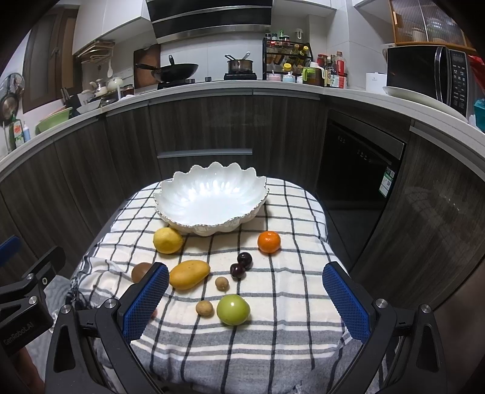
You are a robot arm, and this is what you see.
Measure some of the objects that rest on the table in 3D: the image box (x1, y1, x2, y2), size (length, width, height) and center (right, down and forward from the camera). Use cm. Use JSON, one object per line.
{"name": "green round fruit", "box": [216, 294, 250, 326], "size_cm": [4.2, 4.0, 4.5], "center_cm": [-1.4, 16.8, 23.2]}
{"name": "small brown longan", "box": [196, 300, 214, 317], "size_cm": [2.7, 1.8, 2.2], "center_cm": [-5.8, 17.3, 24.5]}
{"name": "yellow lemon", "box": [153, 227, 183, 254], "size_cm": [5.8, 3.3, 5.0], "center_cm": [-14.8, 9.2, 34.9]}
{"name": "orange tangerine", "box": [257, 231, 281, 254], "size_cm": [4.1, 3.1, 3.4], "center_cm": [5.2, 9.3, 35.7]}

